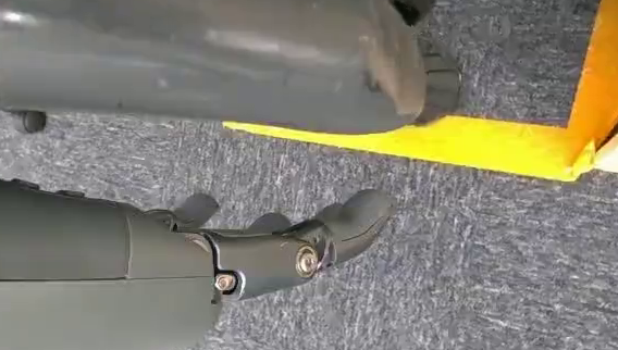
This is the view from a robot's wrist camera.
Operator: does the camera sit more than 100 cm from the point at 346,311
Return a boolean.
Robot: False
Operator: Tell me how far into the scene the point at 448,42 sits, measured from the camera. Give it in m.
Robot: 0.623 m, roughly.
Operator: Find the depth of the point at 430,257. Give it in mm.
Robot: About 614 mm from the camera.
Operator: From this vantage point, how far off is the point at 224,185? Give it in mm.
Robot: 742 mm, roughly.
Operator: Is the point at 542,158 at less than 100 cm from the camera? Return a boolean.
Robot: True
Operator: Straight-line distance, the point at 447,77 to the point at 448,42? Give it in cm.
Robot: That's roughly 5.1 cm.
